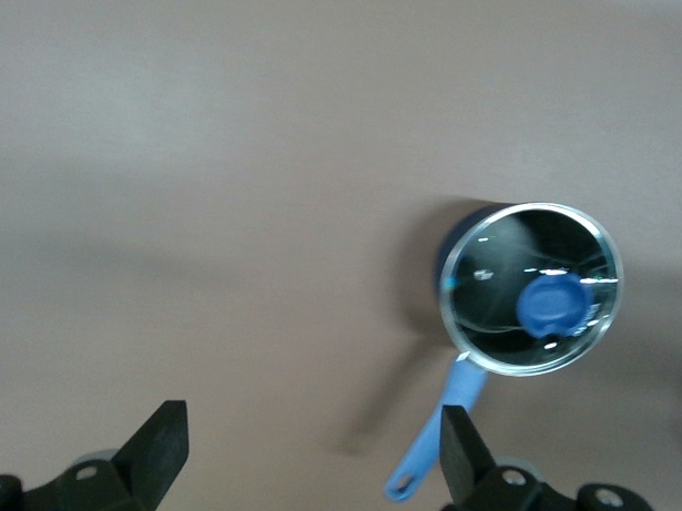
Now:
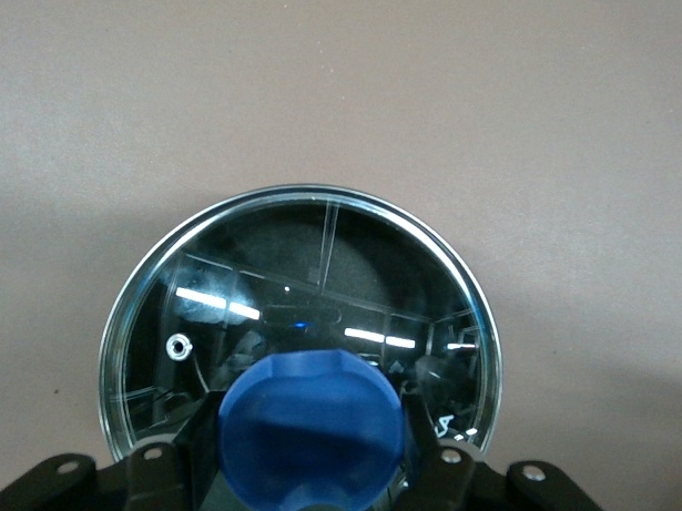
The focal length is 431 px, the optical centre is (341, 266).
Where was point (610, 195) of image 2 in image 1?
[675, 187]
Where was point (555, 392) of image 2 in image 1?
[634, 300]
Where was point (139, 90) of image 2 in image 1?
[413, 141]
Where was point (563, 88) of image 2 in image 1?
[651, 126]
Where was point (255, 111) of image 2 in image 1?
[475, 149]
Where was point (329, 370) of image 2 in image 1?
[566, 279]
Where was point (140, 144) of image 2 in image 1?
[413, 170]
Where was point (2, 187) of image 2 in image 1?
[342, 196]
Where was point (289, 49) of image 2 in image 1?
[494, 114]
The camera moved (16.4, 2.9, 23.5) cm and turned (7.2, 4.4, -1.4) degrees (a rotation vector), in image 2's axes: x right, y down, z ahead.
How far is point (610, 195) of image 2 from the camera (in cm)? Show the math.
In image 1: (675, 187)
Lens distortion: small
Without the rotation = (675, 187) rotated by (-7.2, -4.4, 1.4) degrees = (622, 252)
Shift in y = 252 − 195 = 57 px
Pixels from centre = 252 − 266 = -14 px
Depth = (focal length × move down − pixels from centre × move ahead) / shift = (431 × 2.9 − (-14) × 23.5) / 57 = (1249.9 − (-329)) / 57 = 1578.9 / 57 = 27.7 cm
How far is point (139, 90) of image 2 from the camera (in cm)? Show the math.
In image 1: (413, 141)
Lens distortion: small
Without the rotation = (413, 141) rotated by (-7.2, -4.4, 1.4) degrees = (380, 200)
Shift in x = 380 − 139 = 241 px
Pixels from centre = 380 − 341 = 39 px
Depth = (focal length × move right − pixels from centre × move ahead) / shift = (431 × 16.4 − 39 × 23.5) / 241 = (7068.4 − 916.5) / 241 = 6151.9 / 241 = 25.5 cm
